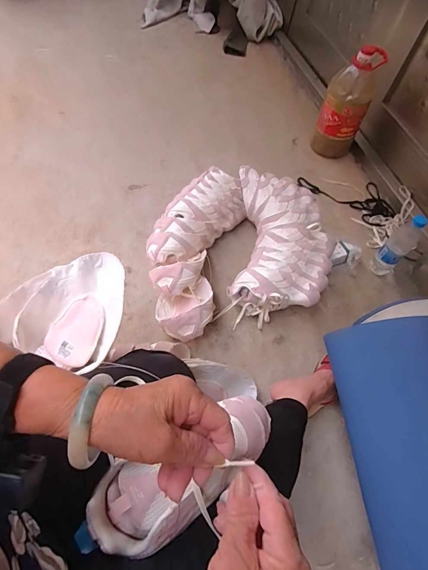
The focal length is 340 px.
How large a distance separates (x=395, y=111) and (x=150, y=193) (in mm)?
912

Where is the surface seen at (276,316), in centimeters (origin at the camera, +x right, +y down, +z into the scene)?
(17.3, 8.6, 94.3)

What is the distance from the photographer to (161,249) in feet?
2.85

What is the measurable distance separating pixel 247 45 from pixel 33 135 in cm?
113.5

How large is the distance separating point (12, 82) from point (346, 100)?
4.120ft

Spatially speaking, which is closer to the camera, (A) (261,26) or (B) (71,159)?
(B) (71,159)

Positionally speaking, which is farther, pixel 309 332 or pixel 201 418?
pixel 309 332

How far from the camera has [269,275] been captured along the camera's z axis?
850 millimetres

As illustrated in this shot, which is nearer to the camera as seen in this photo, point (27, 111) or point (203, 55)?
point (27, 111)

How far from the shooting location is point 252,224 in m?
1.10

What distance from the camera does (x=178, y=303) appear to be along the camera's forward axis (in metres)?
0.91

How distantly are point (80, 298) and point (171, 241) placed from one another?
0.36m

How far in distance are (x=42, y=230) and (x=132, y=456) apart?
950 millimetres

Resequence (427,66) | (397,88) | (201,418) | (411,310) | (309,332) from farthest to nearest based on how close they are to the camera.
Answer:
1. (397,88)
2. (427,66)
3. (309,332)
4. (411,310)
5. (201,418)

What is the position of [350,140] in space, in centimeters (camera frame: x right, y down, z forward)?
(50.5, -53.6, 126.6)

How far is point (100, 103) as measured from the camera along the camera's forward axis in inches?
54.30

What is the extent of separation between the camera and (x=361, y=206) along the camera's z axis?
1.20 m

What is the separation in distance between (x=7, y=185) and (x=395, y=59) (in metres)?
1.40

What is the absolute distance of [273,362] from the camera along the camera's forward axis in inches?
34.80

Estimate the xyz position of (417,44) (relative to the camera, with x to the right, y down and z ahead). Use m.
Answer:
(0.672, -0.795, 1.130)

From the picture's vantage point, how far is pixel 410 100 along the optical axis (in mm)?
1152

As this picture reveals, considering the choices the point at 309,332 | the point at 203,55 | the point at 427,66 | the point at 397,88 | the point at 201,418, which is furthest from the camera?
the point at 203,55

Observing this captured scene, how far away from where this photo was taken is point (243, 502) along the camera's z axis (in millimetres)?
242
